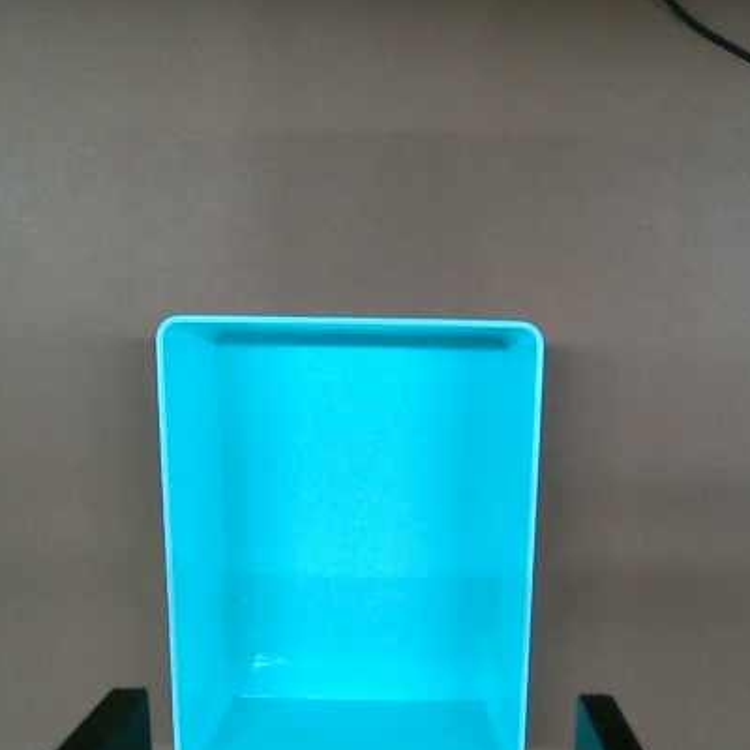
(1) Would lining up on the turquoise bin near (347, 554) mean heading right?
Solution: no
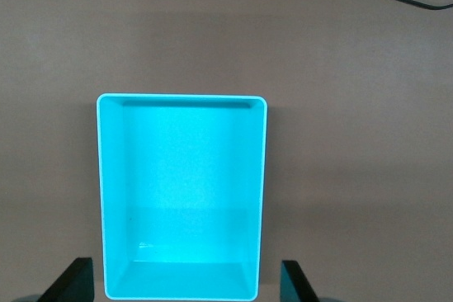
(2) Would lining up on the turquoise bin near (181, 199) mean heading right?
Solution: no
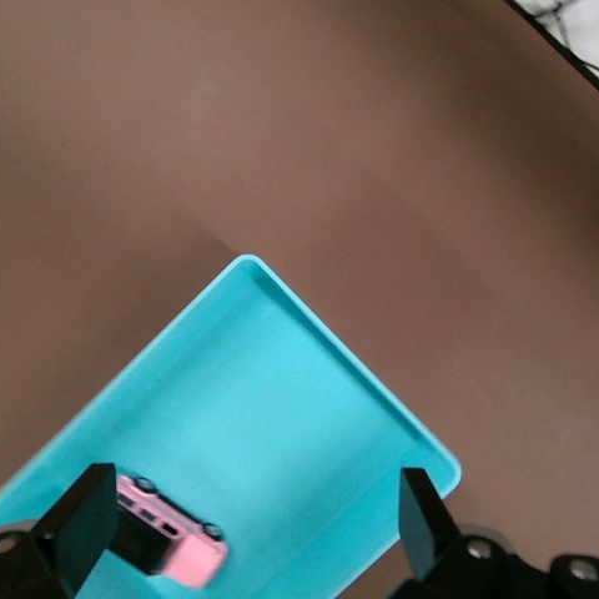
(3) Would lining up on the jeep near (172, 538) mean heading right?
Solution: no
